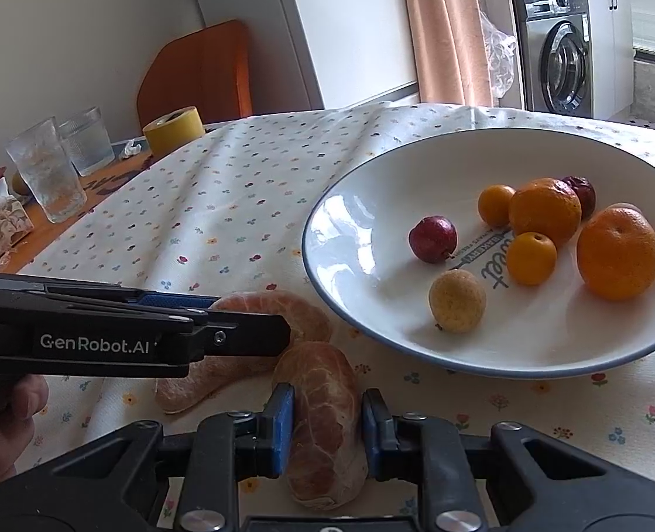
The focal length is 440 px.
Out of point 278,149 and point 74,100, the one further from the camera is point 74,100.
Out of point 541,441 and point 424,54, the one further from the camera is point 424,54.
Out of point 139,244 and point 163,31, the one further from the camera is point 163,31.
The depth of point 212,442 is 3 inches.
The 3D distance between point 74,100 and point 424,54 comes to 41 inches.
